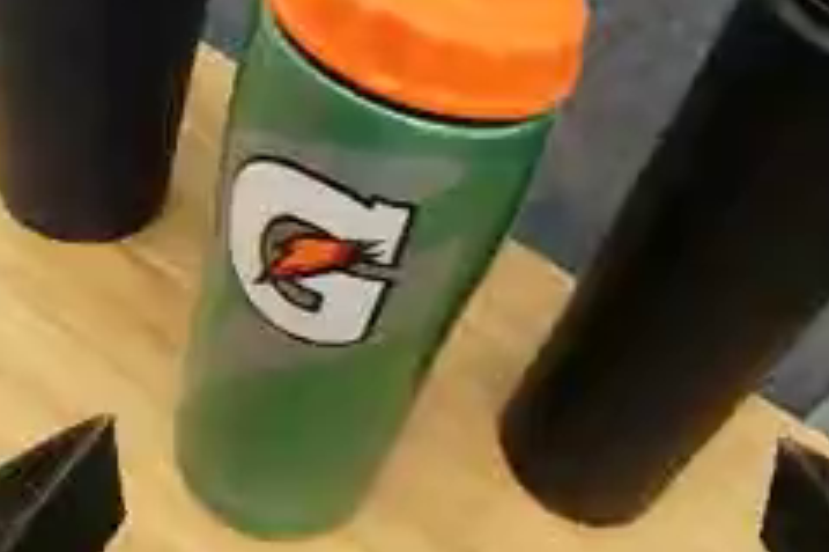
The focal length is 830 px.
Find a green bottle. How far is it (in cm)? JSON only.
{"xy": [421, 26], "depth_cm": 15.5}
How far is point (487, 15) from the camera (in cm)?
15.8
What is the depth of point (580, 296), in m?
0.29
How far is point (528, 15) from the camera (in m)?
0.16
